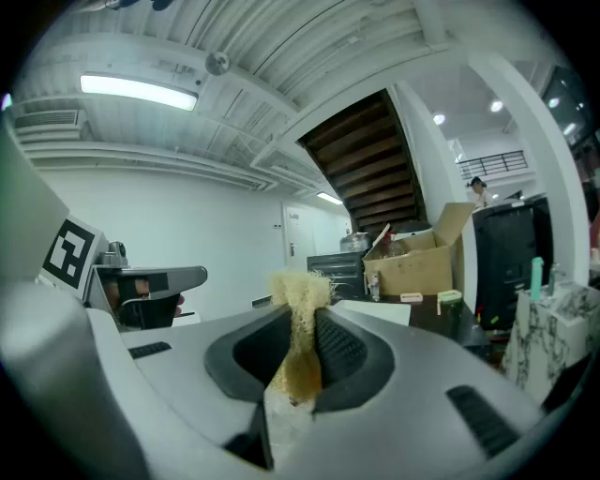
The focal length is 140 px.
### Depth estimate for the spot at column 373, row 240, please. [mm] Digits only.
2067

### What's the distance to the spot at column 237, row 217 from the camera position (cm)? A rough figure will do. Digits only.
240

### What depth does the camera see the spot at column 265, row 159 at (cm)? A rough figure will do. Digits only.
216

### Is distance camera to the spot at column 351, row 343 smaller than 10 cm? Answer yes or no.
yes

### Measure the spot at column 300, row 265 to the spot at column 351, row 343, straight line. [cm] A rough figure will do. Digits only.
328

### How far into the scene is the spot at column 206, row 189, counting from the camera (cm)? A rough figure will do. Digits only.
206

